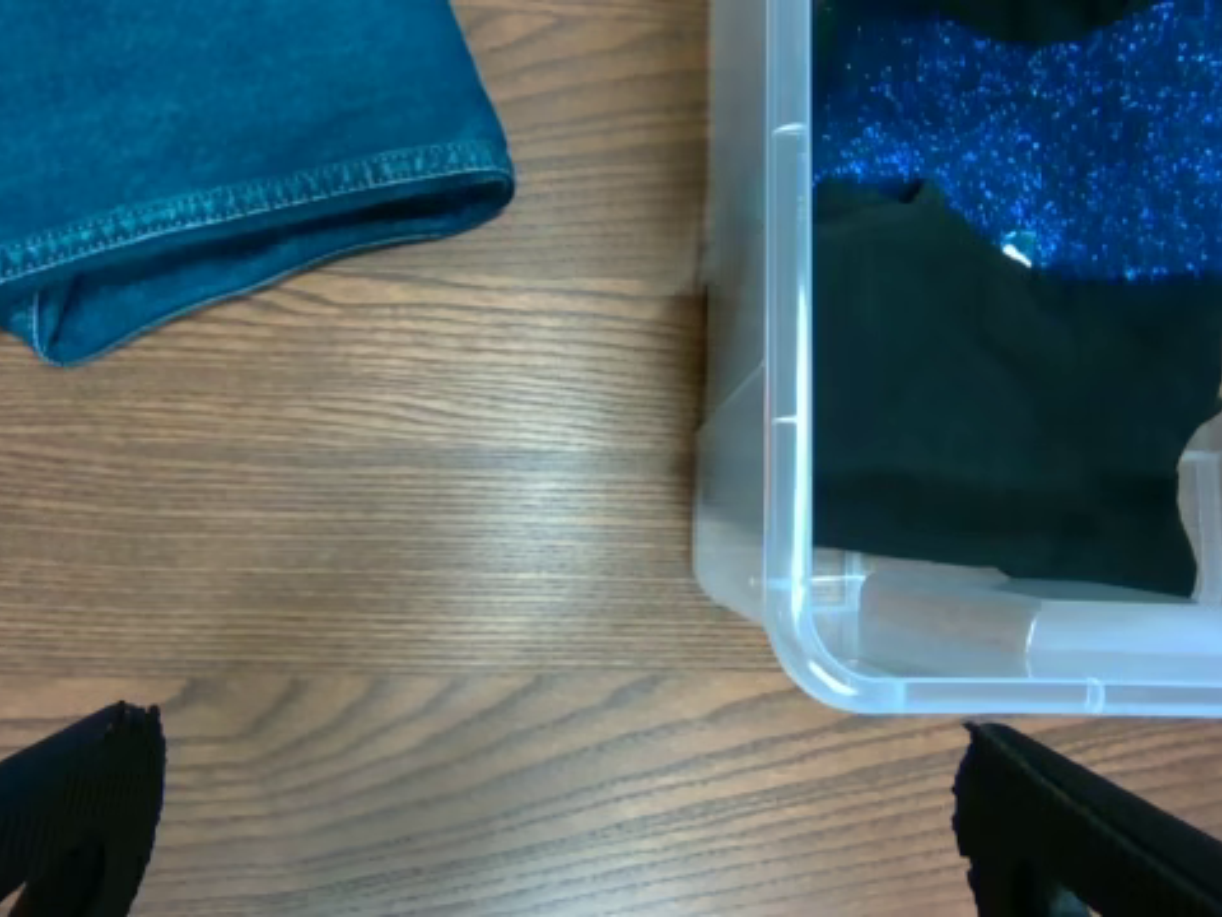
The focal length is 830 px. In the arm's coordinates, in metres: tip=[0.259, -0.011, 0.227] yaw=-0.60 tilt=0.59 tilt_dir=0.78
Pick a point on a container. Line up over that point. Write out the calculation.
Container: at (866, 625)
Spot straight below the gripper: (475, 619)
Gap right in the picture ≈ 0.164 m
Gap up in the picture ≈ -0.002 m
Picture right, in the arm's axes = (cos(yaw), sin(yaw)) = (cos(-0.60), sin(-0.60)) = (0.825, -0.565)
Picture up, in the arm's axes = (-sin(yaw), cos(yaw)) = (0.565, 0.825)
Move = gap right · picture right + gap up · picture up = 0.164 · (0.825, -0.565) + (-0.002) · (0.565, 0.825) = (0.134, -0.094) m
Target = tip + move = (0.259, -0.011) + (0.134, -0.094) = (0.393, -0.105) m
Length of the move = √(0.134² + (-0.094)²) = 0.164 m
Lined up before moving (within 0.02 m)? 0.164 ≥ 0.02, so no
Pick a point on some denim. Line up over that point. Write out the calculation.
Denim: at (126, 154)
Spot straight below the gripper: (475, 619)
Gap right in the picture ≈ -0.124 m
Gap up in the picture ≈ 0.159 m
Picture right, in the arm's axes = (cos(yaw), sin(yaw)) = (cos(-0.60), sin(-0.60)) = (0.825, -0.565)
Picture up, in the arm's axes = (-sin(yaw), cos(yaw)) = (0.565, 0.825)
Move = gap right · picture right + gap up · picture up = -0.124 · (0.825, -0.565) + 0.159 · (0.565, 0.825) = (-0.012, 0.201) m
Target = tip + move = (0.259, -0.011) + (-0.012, 0.201) = (0.247, 0.190) m
Length of the move = √((-0.012)² + 0.201²) = 0.201 m
Lined up before moving (within 0.02 m)? 0.201 ≥ 0.02, so no
